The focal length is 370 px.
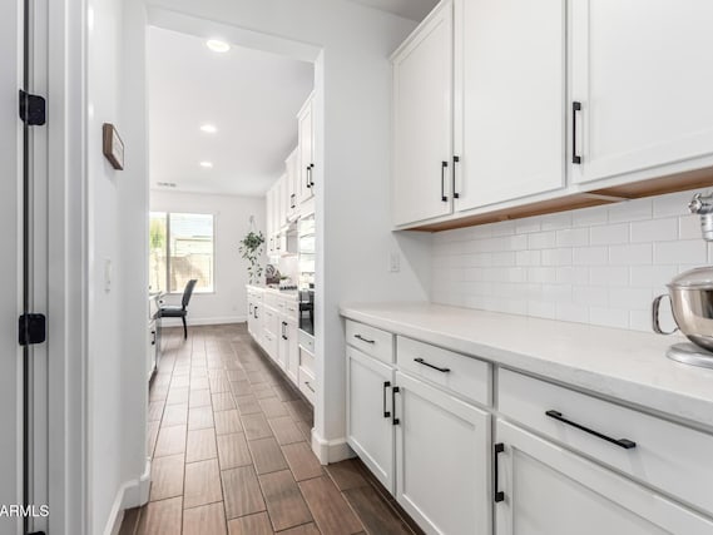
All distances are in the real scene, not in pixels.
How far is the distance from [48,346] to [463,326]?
52.9 inches

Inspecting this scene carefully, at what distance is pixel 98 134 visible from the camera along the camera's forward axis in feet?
4.39

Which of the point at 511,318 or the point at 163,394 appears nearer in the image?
the point at 511,318

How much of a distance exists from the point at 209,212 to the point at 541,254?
7.28m

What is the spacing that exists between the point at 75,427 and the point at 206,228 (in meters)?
7.06

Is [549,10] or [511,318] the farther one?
[511,318]

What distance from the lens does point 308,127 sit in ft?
9.71

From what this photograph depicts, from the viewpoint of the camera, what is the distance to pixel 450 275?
87.2 inches

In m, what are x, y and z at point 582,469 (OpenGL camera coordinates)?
(0.51, -0.45, -0.82)

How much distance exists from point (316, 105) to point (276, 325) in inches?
96.1

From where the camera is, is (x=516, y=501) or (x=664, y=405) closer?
(x=664, y=405)

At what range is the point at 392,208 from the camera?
227 cm

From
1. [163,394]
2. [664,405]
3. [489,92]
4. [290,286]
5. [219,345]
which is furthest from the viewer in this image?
[219,345]

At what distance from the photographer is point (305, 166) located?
10.2ft

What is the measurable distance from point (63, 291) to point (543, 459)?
4.63ft

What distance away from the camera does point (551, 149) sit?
1245mm

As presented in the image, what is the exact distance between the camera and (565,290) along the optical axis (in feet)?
5.00

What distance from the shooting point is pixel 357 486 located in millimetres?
1876

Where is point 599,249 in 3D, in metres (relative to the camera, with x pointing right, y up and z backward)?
(0.93, 0.07, -1.40)

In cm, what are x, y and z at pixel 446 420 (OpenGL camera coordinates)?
(31, -53, -127)

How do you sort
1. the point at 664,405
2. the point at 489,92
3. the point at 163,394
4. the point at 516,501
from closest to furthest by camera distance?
the point at 664,405
the point at 516,501
the point at 489,92
the point at 163,394

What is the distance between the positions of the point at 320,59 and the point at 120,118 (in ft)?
3.67

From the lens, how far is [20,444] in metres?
1.06
